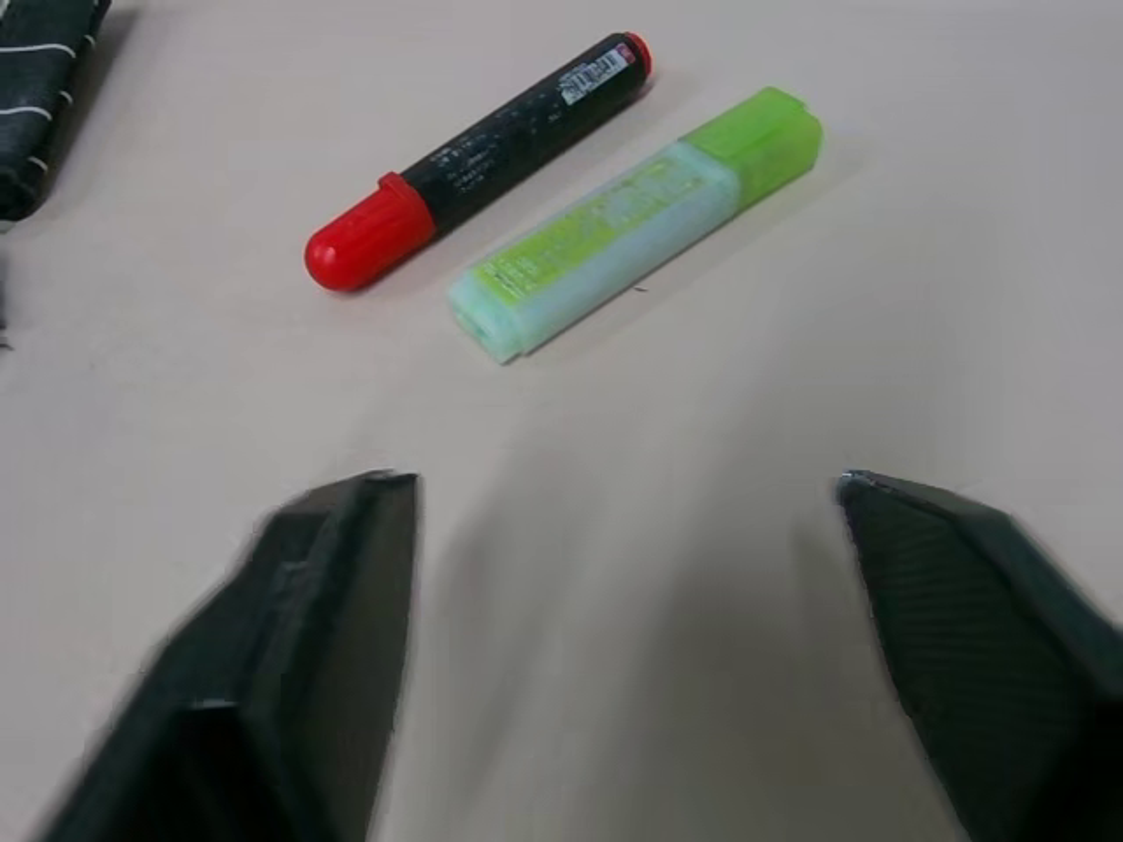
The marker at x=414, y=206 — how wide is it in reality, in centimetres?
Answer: 1.8 cm
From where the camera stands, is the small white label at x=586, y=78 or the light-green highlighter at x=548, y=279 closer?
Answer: the light-green highlighter
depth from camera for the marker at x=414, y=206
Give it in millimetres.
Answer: 173 mm
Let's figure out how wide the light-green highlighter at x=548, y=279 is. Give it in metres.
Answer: 0.023 m
